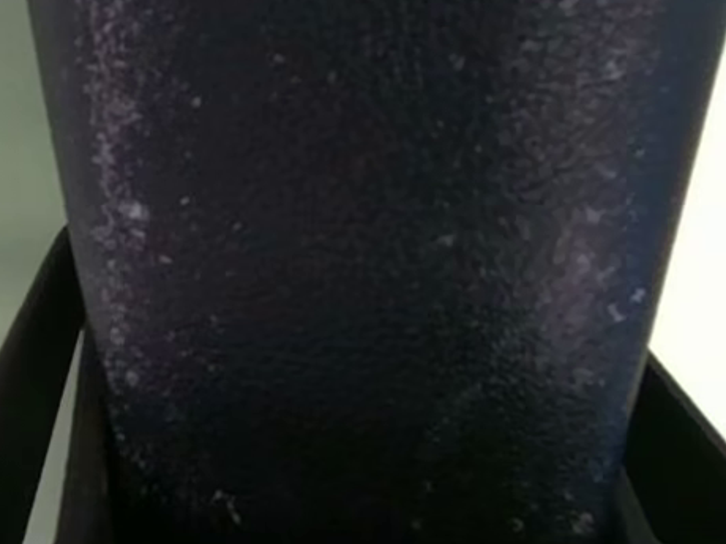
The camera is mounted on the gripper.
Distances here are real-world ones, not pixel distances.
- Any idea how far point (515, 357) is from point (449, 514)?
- 17mm
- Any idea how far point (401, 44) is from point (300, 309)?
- 23mm
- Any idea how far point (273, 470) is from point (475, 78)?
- 38mm
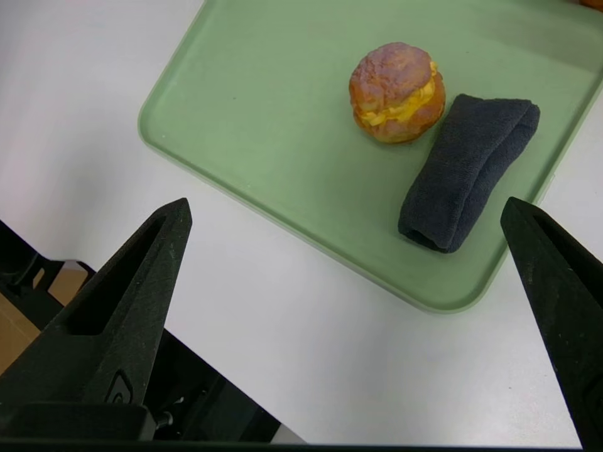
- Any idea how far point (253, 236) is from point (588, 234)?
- 270mm
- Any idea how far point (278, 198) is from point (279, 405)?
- 180mm
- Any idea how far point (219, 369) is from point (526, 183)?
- 302mm
